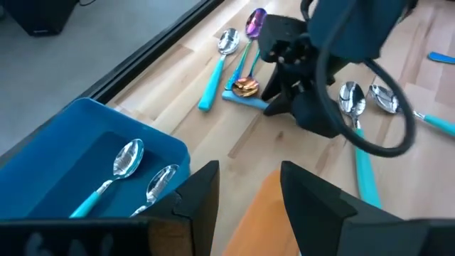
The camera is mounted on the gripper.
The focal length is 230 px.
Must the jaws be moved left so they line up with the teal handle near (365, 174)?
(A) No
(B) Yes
A

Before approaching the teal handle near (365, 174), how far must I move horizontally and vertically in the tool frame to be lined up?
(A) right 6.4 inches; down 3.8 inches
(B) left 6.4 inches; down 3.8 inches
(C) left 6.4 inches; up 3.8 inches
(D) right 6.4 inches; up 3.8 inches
A

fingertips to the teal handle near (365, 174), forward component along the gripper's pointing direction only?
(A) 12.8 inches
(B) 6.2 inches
B

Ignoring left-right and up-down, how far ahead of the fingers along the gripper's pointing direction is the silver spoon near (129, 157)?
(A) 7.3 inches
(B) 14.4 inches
A

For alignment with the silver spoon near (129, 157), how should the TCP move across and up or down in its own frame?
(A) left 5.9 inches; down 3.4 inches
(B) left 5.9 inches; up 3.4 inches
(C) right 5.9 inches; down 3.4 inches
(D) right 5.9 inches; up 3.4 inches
A

